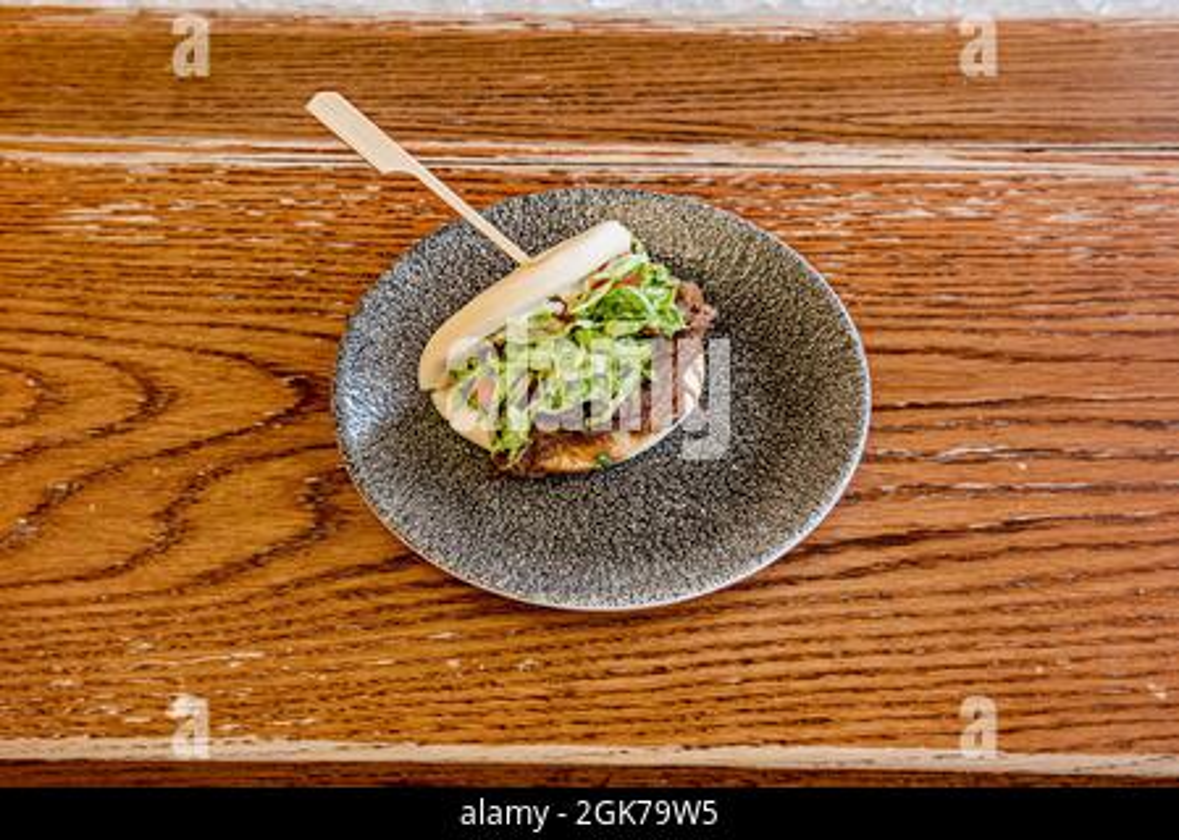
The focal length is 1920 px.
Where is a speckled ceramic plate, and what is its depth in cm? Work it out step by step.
Pixel: (647, 494)
Edge pixels: (342, 437), (867, 400)
Size in the image = sqrt((867 - 342)**2 + (437 - 400)**2) = 526 px
Physical size ~ 21.1 cm
Distance from the camera = focal length * physical size / size in the image = 1920 * 21.1 / 526 = 77.0 cm
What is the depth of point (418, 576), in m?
0.742
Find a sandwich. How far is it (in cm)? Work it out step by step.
Pixel: (571, 358)
Edge pixels: (437, 408), (710, 305)
Size in the image = sqrt((710 - 437)**2 + (408 - 305)**2) = 292 px
Physical size ~ 12.0 cm
Distance from the camera = focal length * physical size / size in the image = 1920 * 12.0 / 292 = 78.9 cm
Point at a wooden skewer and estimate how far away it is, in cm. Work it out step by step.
Pixel: (400, 161)
Edge pixels: (311, 98), (529, 258)
Size in the image = sqrt((529 - 311)**2 + (258 - 98)**2) = 270 px
Physical size ~ 11.8 cm
Distance from the camera = focal length * physical size / size in the image = 1920 * 11.8 / 270 = 83.9 cm
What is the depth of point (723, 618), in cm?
72.8
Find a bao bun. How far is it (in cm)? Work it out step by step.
Pixel: (523, 303)
Edge pixels: (484, 290), (642, 450)
Size in the image = sqrt((642 - 484)**2 + (450 - 290)**2) = 225 px
Physical size ~ 9.3 cm
Distance from the camera = focal length * physical size / size in the image = 1920 * 9.3 / 225 = 79.4 cm
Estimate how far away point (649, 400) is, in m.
0.783
